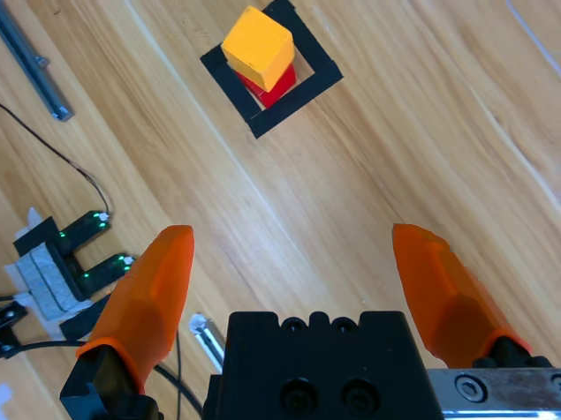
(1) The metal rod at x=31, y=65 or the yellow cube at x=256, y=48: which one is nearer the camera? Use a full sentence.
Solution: Looking at the metal rod at x=31, y=65 and the yellow cube at x=256, y=48, the camera sits closer to the yellow cube.
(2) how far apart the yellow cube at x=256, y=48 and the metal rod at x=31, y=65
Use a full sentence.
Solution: The direct distance between the yellow cube at x=256, y=48 and the metal rod at x=31, y=65 works out to 0.259 meters.
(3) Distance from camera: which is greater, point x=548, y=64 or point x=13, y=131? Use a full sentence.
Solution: Of point x=548, y=64 and point x=13, y=131, the one farther from the camera is point x=13, y=131.
